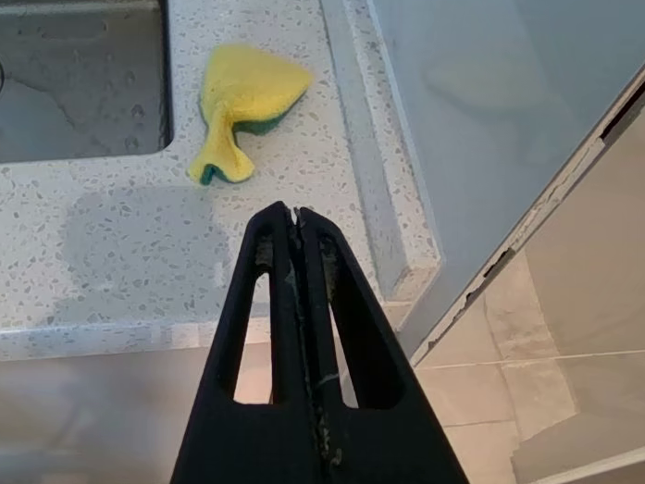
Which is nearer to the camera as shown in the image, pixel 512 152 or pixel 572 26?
pixel 572 26

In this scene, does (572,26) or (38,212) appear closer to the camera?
(572,26)

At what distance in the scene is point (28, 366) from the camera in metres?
0.305

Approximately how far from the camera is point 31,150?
0.501 meters

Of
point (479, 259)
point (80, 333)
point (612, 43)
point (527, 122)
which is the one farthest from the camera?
point (80, 333)

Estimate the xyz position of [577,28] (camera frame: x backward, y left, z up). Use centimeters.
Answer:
(-16.8, -6.6, 5.6)

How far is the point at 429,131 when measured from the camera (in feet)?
0.907

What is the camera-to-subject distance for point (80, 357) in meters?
0.305

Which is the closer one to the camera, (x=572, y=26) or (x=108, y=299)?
(x=572, y=26)

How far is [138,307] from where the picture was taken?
0.281 m

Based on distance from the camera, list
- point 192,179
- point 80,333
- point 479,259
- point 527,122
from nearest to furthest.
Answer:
point 527,122, point 479,259, point 80,333, point 192,179

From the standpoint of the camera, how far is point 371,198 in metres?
0.312

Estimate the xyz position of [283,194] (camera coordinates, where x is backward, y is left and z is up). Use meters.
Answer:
(-0.327, 0.022, 0.026)

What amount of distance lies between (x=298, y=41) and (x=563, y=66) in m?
0.239

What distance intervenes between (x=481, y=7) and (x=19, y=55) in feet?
1.582

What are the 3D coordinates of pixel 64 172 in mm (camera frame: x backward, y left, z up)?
(-313, 143, 38)

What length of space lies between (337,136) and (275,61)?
0.190ft

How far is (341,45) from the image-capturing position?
13.98 inches

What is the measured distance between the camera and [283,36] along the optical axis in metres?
0.387

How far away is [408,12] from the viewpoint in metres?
0.293

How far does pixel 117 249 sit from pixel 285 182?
98 mm

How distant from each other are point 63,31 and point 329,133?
36.0cm

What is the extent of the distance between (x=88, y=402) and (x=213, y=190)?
17.6 centimetres
